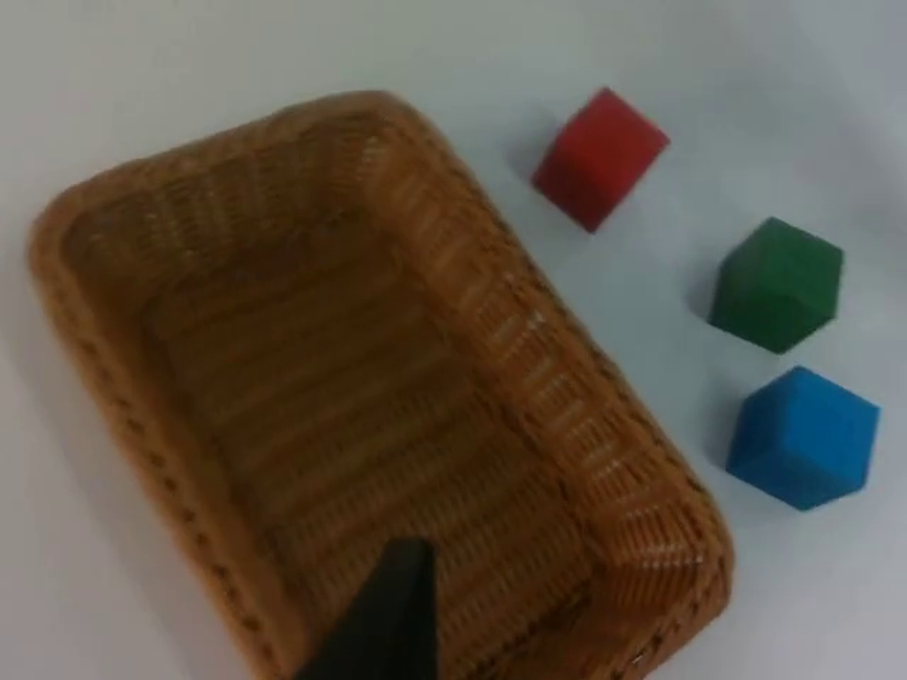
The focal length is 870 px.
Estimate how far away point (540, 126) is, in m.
0.54
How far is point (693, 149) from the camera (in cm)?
56.8
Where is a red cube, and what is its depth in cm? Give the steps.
Position in the image: (598, 157)
Edge pixels: (558, 206), (636, 110)
Size in pixels = √((636 - 558)² + (206 - 110)²) = 124 px
Actual size ≈ 6.8 cm
Distance from the camera = focal length × actual size / size in pixels = 870 × 6.8 / 124 = 47.7 cm
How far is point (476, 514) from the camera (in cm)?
41.1
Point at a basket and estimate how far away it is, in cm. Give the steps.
Position in the image: (85, 284)
Edge pixels: (178, 539), (566, 308)
Size in pixels = √((566 - 178)² + (539 - 308)²) = 452 px
Actual size ≈ 19.9 cm
Distance from the camera = focal length × actual size / size in pixels = 870 × 19.9 / 452 = 38.3 cm
